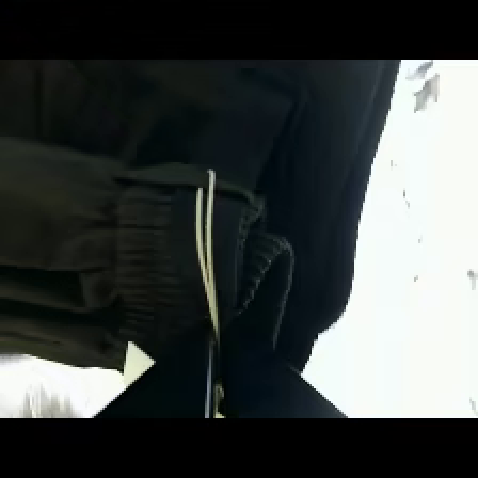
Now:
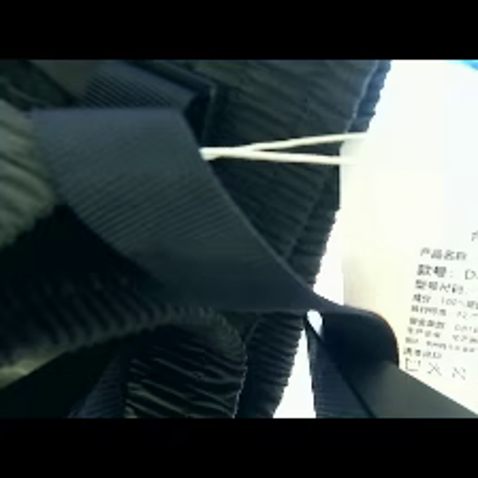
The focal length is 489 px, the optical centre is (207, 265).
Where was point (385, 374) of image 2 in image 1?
on the gripper
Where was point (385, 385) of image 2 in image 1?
on the gripper
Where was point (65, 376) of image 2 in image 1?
on the gripper
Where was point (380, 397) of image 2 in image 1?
on the gripper
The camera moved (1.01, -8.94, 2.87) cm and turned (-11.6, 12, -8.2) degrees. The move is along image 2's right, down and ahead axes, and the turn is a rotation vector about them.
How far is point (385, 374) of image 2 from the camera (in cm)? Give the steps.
Same point in image 1: it moves with the camera, so can't triangulate
Estimated depth: about 11.8 cm
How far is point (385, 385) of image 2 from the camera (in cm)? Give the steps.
Same point in image 1: it moves with the camera, so can't triangulate
Estimated depth: about 11.3 cm
